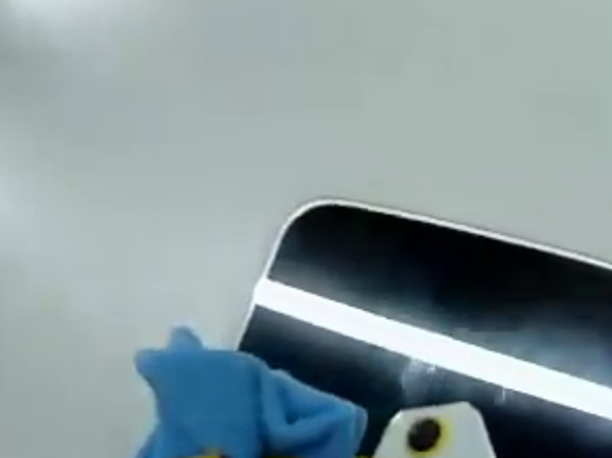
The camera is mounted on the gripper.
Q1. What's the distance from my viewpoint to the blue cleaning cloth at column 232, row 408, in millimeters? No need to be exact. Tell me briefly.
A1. Depth: 105 mm.

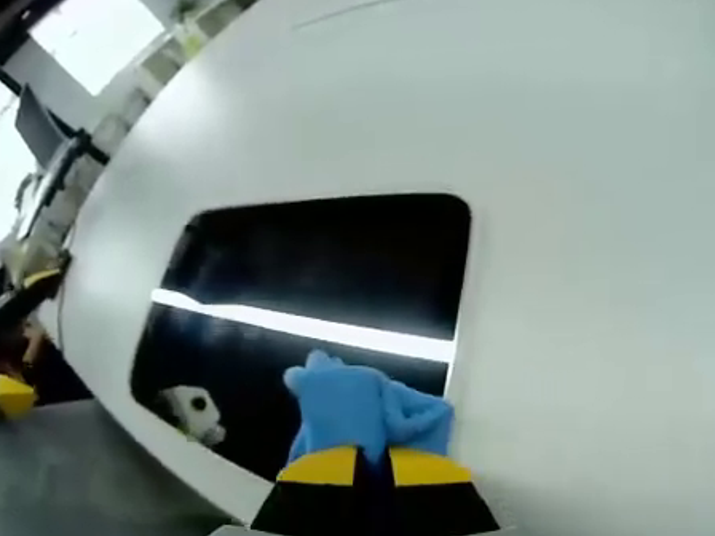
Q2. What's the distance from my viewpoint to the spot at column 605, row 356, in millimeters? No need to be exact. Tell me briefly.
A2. Depth: 105 mm.

